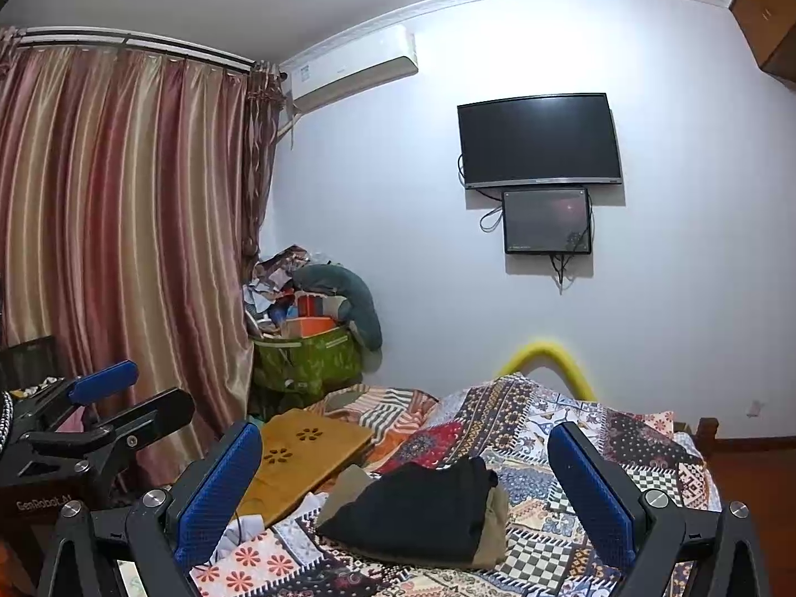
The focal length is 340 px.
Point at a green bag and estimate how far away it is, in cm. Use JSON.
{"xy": [309, 367], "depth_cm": 166.5}
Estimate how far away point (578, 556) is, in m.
0.383
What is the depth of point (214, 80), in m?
1.530
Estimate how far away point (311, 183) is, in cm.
200.3
